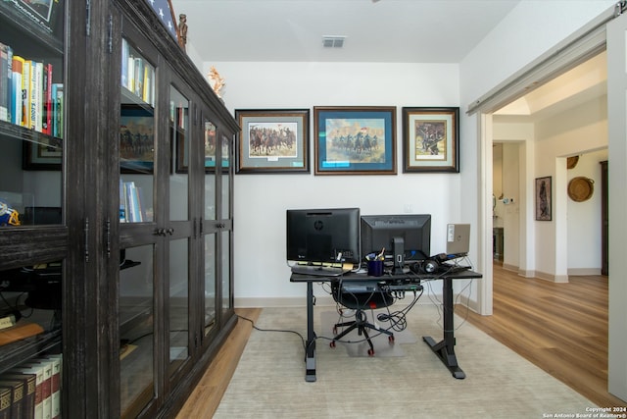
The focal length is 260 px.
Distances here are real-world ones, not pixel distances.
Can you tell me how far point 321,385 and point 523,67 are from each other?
328 cm

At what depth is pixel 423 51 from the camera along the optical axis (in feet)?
10.4

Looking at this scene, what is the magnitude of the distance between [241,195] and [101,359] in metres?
2.43

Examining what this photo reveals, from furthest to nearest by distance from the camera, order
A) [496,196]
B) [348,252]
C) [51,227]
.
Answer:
[496,196] → [348,252] → [51,227]

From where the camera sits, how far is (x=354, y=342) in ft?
7.78

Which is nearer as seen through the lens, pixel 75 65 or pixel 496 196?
pixel 75 65

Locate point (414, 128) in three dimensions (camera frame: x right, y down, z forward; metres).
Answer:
(1.34, -1.07, 3.40)

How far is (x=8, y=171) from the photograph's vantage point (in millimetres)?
909

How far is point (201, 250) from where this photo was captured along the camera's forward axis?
2021 mm

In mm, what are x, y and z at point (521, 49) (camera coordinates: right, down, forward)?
(2006, -1539, 2484)

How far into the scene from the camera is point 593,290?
395 cm

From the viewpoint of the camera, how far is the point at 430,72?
3.45 meters

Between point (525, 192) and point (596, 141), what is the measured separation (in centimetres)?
129

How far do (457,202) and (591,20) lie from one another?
2.03 m

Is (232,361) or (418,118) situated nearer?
(232,361)

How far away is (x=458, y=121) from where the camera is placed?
11.2 ft

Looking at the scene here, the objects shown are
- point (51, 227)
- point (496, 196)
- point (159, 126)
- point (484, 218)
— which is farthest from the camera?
point (496, 196)

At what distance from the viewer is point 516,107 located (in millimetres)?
4473

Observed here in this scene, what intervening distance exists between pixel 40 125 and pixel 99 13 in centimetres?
51

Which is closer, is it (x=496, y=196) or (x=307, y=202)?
(x=307, y=202)

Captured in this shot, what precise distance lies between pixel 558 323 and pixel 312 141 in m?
3.45

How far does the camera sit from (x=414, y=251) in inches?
82.4

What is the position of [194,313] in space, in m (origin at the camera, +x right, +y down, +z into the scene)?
(-0.86, 0.75, 1.87)
